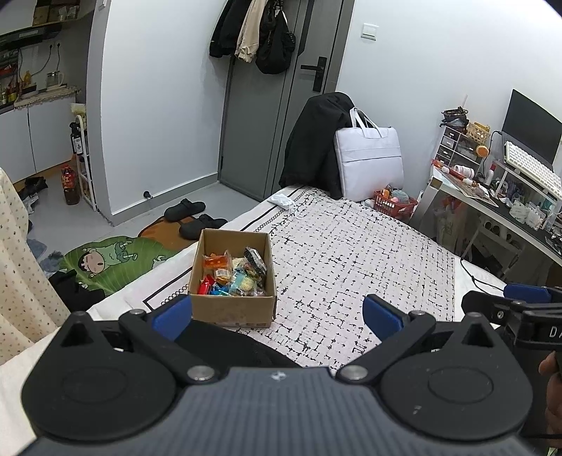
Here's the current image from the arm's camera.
The camera is separated from point (x=427, y=41) by 33.6 inches.
Comparing point (x=423, y=239) with point (x=68, y=121), the nearer to the camera is point (x=423, y=239).
The difference in camera distance, point (x=177, y=155) minus point (x=319, y=250), is 33.5 inches.
Point (x=197, y=33) and point (x=427, y=41) are 50.7 inches apart.
